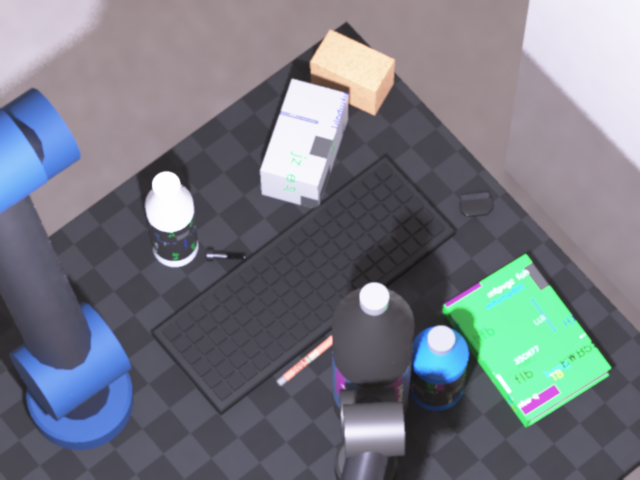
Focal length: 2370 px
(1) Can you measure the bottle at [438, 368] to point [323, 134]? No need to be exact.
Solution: About 0.3 meters.
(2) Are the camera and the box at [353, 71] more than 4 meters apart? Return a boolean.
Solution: False
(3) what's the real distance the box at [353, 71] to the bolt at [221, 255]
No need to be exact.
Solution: About 0.3 meters.
